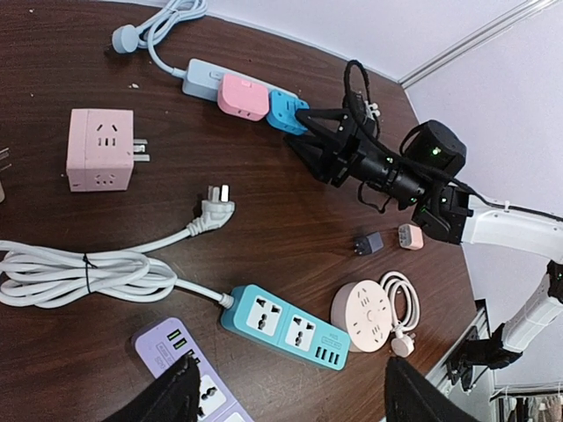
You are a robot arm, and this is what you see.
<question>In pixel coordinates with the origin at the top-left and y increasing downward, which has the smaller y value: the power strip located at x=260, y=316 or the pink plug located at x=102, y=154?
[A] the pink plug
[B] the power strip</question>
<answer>A</answer>
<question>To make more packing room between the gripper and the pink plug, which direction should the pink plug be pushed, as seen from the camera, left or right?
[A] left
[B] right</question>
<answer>A</answer>
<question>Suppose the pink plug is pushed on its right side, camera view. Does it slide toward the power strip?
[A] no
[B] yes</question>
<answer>A</answer>
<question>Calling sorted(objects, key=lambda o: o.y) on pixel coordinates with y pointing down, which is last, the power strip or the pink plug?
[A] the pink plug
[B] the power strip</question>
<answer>B</answer>
